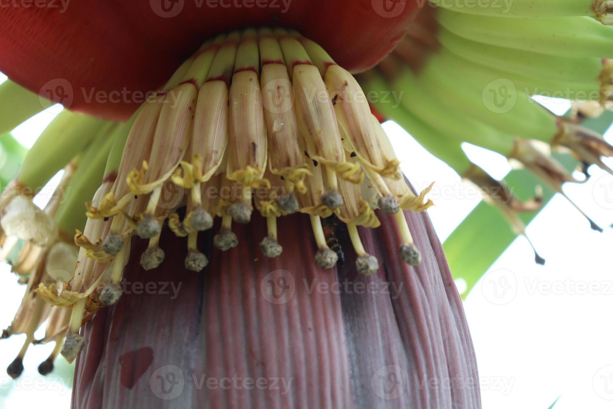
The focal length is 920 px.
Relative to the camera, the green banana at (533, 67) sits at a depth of 49.2 cm.
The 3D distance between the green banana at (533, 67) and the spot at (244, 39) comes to 15.6 cm.
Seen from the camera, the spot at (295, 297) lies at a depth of 40.3 cm.
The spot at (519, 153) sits 51.4 cm from the camera.
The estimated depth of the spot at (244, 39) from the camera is 47.0 cm.
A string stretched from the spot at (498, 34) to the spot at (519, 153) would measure 7.1 cm.
